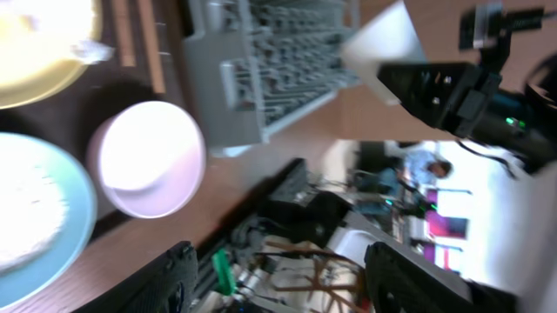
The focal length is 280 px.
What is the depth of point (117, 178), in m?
0.290
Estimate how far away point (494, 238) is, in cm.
282.7
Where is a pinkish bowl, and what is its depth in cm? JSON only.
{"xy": [149, 156], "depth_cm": 32.5}
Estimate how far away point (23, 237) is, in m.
0.226
